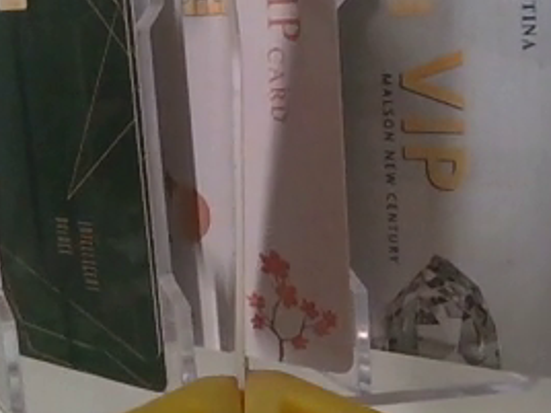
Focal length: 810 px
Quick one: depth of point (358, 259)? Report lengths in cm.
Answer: 16.9 cm
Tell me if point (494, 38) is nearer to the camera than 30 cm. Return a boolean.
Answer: true
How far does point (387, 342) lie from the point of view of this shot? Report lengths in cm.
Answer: 17.2 cm
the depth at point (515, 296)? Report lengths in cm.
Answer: 16.0 cm
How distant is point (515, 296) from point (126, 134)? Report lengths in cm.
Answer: 8.0 cm
